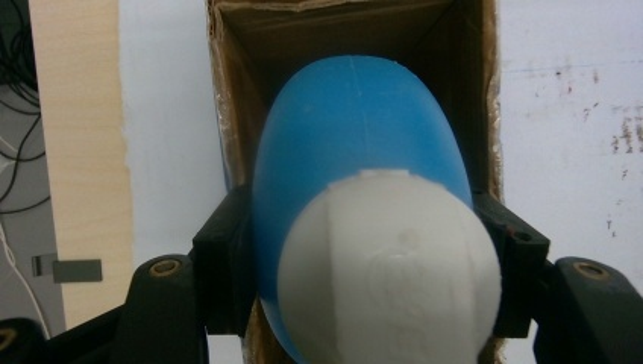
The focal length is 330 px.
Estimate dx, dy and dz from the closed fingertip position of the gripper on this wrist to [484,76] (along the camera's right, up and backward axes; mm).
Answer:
(49, 45, -4)

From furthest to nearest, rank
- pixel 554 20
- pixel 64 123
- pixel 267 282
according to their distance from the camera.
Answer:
pixel 64 123
pixel 554 20
pixel 267 282

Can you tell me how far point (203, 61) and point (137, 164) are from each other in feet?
0.35

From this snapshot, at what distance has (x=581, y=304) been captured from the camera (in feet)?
0.19

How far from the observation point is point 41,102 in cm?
29.7

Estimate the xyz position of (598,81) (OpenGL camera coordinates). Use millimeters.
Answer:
(234, 86, -277)

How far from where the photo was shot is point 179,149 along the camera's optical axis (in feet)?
0.93

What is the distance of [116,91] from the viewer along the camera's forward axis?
0.958ft

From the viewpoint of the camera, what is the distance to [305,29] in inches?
5.33

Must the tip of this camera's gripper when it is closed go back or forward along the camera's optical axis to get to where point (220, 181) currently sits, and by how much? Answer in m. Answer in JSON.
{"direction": "forward", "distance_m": 0.173}

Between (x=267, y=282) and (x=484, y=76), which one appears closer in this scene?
(x=267, y=282)

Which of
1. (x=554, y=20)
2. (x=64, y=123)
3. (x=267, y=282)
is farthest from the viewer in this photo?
(x=64, y=123)

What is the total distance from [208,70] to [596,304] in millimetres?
292

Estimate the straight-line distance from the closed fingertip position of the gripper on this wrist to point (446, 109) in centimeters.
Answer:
7.1

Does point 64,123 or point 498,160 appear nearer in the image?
point 498,160

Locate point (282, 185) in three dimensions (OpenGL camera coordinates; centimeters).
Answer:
(-0.9, -0.1, -7.4)

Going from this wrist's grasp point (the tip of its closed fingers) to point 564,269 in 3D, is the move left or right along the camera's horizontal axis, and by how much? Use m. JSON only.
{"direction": "right", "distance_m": 0.039}

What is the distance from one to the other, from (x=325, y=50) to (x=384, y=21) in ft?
0.11

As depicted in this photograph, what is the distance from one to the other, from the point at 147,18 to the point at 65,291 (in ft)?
0.86

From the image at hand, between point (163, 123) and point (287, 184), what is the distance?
0.25 metres

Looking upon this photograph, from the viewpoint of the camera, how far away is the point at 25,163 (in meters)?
0.96

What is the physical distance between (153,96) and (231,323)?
0.26 metres

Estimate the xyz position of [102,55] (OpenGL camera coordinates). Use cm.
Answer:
(-19.5, 11.3, -29.0)

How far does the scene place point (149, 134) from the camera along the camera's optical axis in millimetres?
283

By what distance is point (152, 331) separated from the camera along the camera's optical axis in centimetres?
5.3

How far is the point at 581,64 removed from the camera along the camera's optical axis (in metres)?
0.28

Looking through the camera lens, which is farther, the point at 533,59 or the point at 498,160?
the point at 533,59
